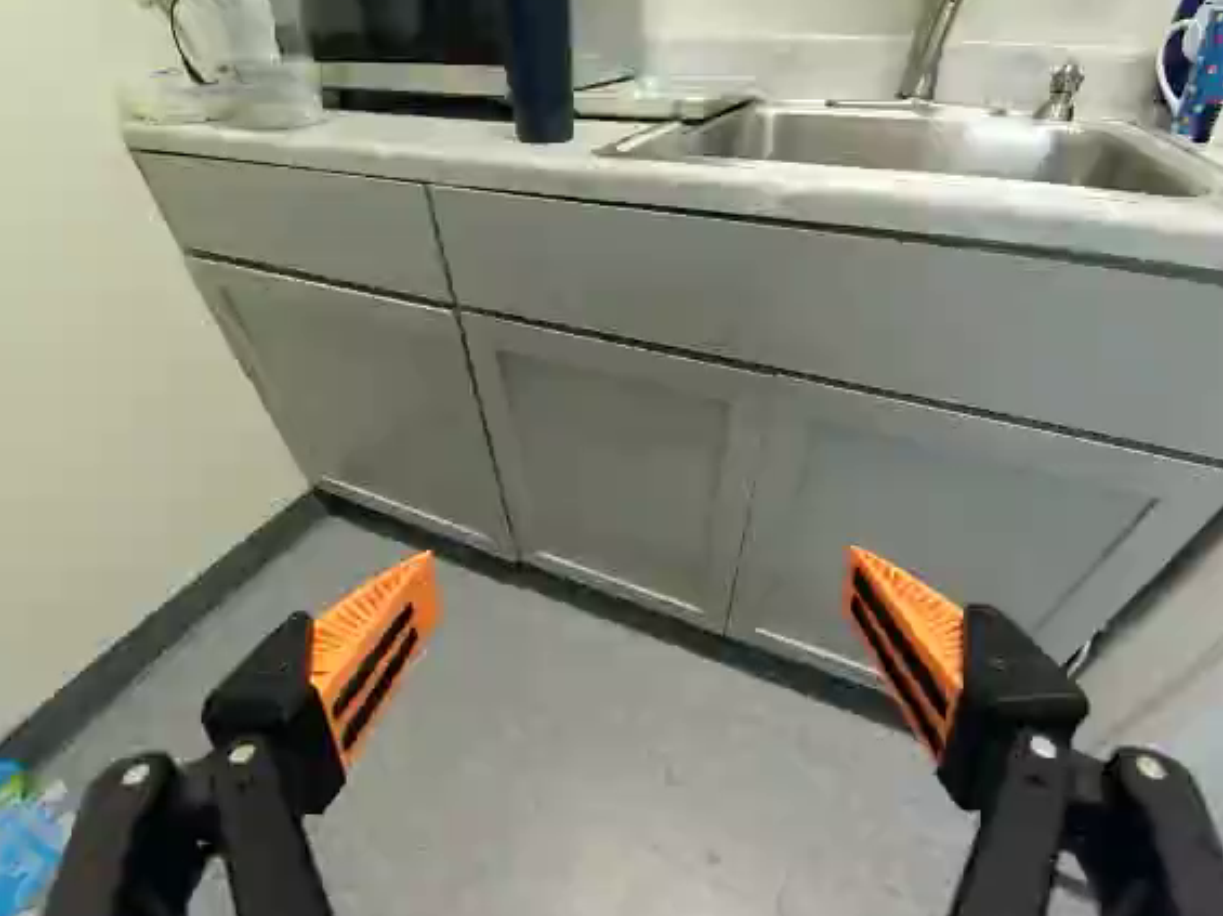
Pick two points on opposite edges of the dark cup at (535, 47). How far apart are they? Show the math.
True span ≈ 7.3 cm
Endpoints: (504, 49), (569, 46)
Span in the image = sqrt((569 - 504)^2 + (49 - 46)^2) = 65 px
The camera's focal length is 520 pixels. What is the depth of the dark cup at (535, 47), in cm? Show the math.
Distance from the camera = focal length * true span / span in the image = 520 * 7.3 / 65 = 58.4 cm
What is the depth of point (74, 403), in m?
0.820
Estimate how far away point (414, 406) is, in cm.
93.7
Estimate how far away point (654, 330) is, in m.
0.629
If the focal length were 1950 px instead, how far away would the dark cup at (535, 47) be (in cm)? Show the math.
Distance from the camera = focal length * true span / span in the image = 1950 * 7.3 / 65 = 219.0 cm
